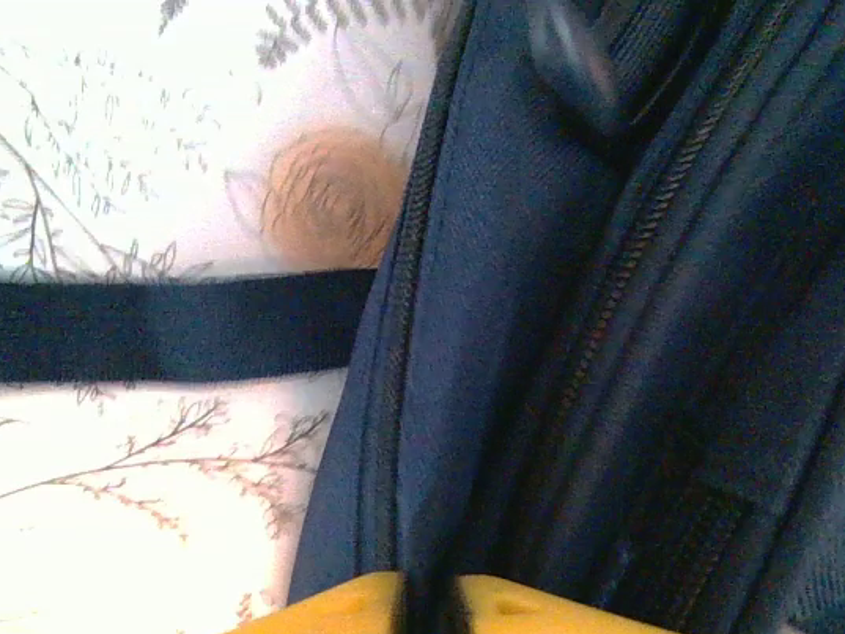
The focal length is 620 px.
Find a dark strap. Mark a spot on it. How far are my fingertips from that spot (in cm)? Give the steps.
Where the fingertips would meet: pixel (445, 602), depth ≈ 9.4 cm
Dark strap: pixel (129, 328), depth ≈ 13.9 cm
Forward = object depth - fingertip depth = 13.9 - 9.4 = 4.5 cm
Right of the fingertips ≈ -7.1 cm
Down from the fingertips ≈ -4.6 cm
Distance = √(forward² + right² + down²) = √(4.5² + (-7.1)² + (-4.6)²) = 9.6 cm
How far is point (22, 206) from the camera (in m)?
0.13
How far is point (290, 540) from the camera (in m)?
0.16
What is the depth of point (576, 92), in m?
0.12
